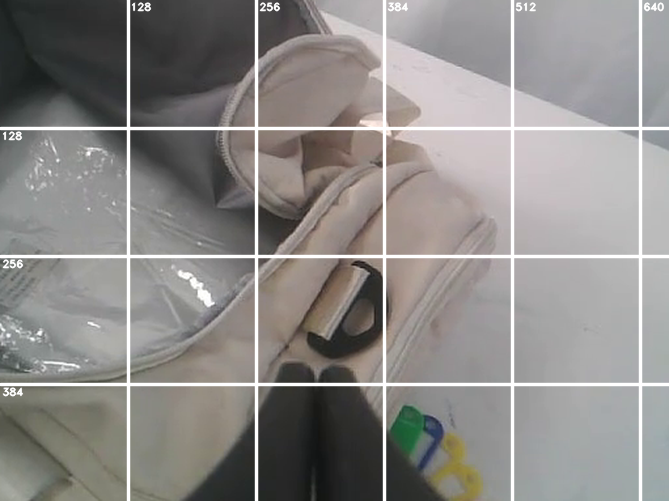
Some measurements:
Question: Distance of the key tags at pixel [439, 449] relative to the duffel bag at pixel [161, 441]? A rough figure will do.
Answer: 22 centimeters

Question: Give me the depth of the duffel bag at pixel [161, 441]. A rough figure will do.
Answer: 25 centimeters

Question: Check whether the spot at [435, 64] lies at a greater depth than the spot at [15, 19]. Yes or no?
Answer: yes

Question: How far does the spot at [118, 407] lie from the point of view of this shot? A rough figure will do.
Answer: 25 centimeters

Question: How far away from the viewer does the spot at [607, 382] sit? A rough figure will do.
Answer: 47 centimeters

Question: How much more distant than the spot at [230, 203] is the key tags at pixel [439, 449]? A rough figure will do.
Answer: 7 centimeters

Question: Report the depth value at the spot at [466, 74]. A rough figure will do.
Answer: 66 centimeters

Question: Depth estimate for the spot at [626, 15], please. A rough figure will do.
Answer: 64 centimeters

